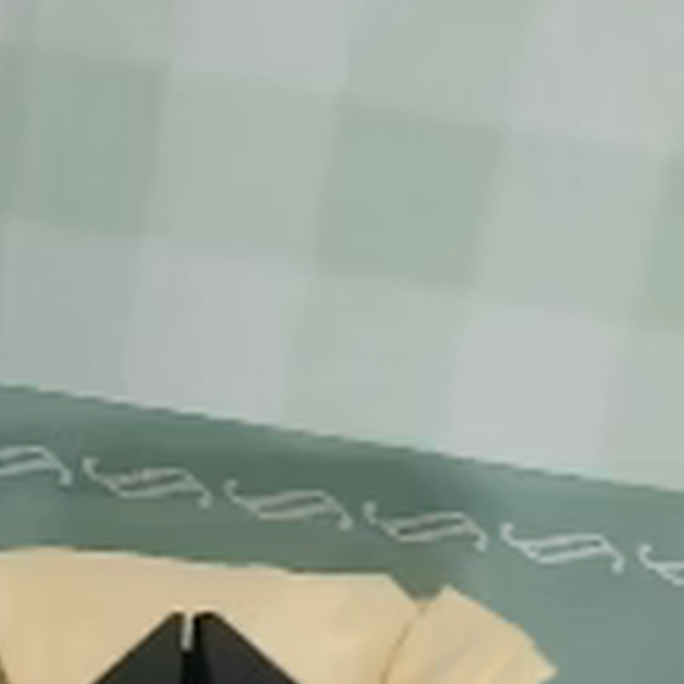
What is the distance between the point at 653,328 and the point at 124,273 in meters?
0.133

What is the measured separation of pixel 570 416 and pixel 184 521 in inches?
4.04

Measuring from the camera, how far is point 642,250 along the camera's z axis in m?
0.326

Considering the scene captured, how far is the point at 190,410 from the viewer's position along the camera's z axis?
32.0cm

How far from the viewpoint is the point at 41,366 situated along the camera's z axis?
31.2cm

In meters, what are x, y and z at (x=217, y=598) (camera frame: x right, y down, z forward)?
(-0.028, 0.059, 0.289)

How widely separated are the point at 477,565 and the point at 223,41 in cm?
14.9

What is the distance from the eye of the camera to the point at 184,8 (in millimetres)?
299

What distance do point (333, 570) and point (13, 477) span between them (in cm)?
8.7

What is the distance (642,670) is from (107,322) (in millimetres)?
171

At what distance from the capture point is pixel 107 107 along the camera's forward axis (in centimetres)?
30.1

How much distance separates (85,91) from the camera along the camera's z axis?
0.984ft

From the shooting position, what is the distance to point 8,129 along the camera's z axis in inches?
11.80

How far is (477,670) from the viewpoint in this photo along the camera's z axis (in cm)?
30.6

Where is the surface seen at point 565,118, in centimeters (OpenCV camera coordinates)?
(5.3, -5.4, 31.7)

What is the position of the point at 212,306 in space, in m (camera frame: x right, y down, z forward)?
(-0.032, -0.009, 0.315)

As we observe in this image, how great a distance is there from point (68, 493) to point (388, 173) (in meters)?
0.114

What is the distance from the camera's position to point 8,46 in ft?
0.970
